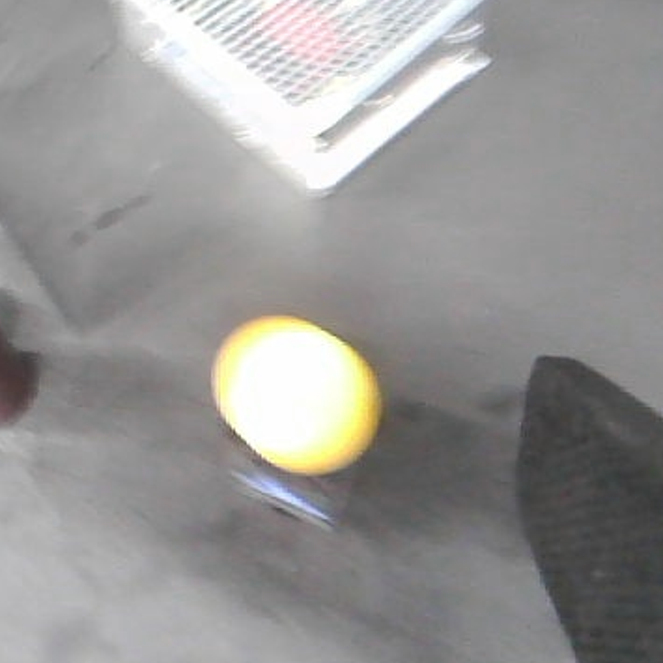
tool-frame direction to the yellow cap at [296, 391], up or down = down
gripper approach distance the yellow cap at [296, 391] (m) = 0.12
